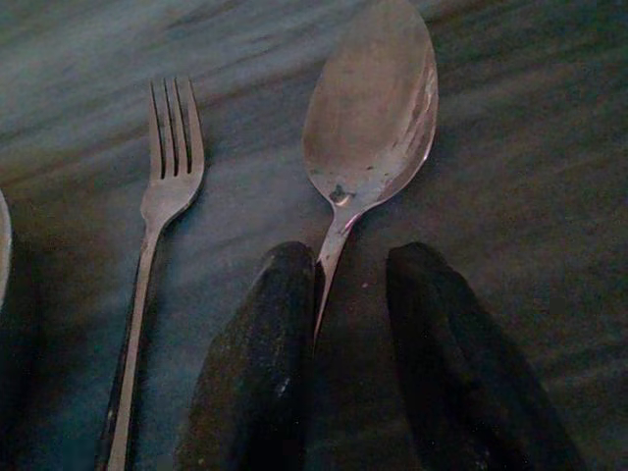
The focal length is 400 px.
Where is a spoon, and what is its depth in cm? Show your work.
Location: (373, 107)
Edge pixels: (303, 153), (411, 180)
Apparent span = sqrt((411 - 303)^2 + (180 - 153)^2) = 111 px
Actual span: about 3.5 cm
Distance = focal length * actual span / apparent span = 400 * 3.5 / 111 = 12.6 cm
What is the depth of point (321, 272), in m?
0.10
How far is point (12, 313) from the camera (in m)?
0.11
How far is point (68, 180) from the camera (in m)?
0.15
